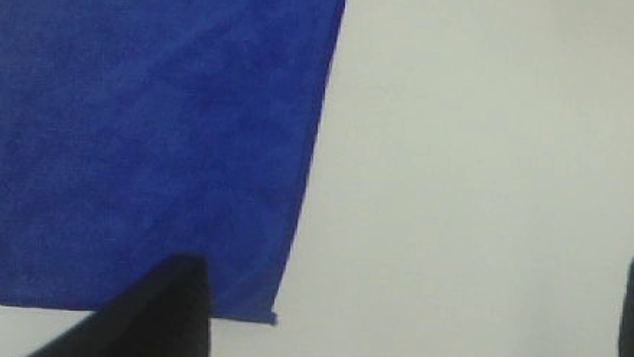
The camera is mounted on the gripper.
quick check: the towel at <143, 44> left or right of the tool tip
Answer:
Left
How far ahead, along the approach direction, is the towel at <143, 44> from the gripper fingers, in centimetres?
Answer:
31.2 centimetres
